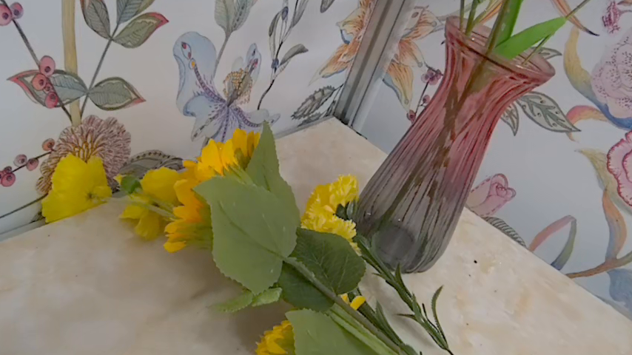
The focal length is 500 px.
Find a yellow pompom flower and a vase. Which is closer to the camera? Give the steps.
Yellow pompom flower: at (77, 180), depth ≈ 41.9 cm
Vase: at (417, 190), depth ≈ 47.2 cm
Compare the depths: 41.9 < 47.2
Closer to the camera: yellow pompom flower
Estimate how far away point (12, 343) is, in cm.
31.9
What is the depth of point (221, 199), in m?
0.313
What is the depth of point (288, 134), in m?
0.705
